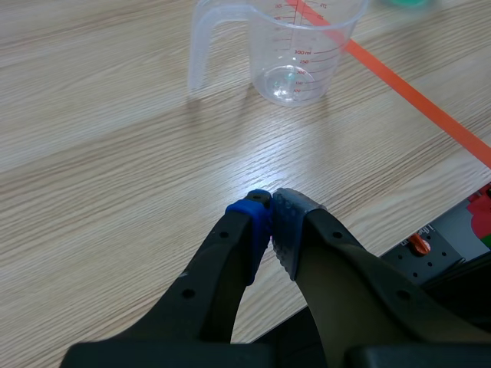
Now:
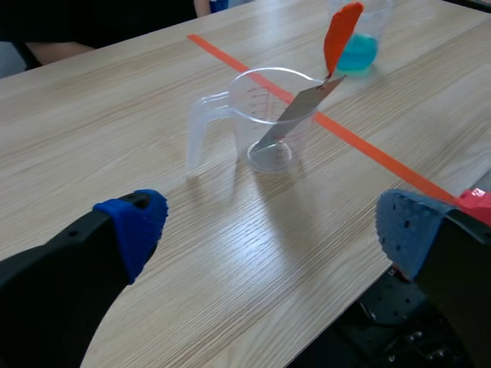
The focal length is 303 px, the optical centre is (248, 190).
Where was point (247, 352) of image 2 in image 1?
hidden
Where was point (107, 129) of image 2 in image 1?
[102, 35]
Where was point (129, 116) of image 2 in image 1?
[129, 22]
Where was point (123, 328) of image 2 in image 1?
[88, 259]
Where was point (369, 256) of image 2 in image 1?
[393, 216]
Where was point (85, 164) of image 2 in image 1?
[71, 70]
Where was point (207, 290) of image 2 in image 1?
[192, 230]
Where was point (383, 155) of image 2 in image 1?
[428, 103]
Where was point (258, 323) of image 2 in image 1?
hidden
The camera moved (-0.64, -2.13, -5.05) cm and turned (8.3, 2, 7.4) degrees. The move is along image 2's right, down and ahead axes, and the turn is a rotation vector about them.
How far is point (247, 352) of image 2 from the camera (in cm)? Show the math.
Same point in image 1: hidden, so can't triangulate
Depth ≈ 22.8 cm
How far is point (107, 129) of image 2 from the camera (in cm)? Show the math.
Same point in image 1: (102, 35)
Lens distortion: small
With the camera's turn undone = (102, 35) rotated by (-8.3, -2, -7.4) degrees = (82, 104)
Parallax in x = 82 − 107 = -25 px
Pixels from centre = 82 − 248 = -166 px
Depth = (focal length × move right − pixels from centre × move ahead) / parallax = (303 × (-0.64) − (-166) × (-5.05)) / (-25) = (-193.92 − 838.3) / (-25) = -1032.22 / (-25) = 41.3 cm
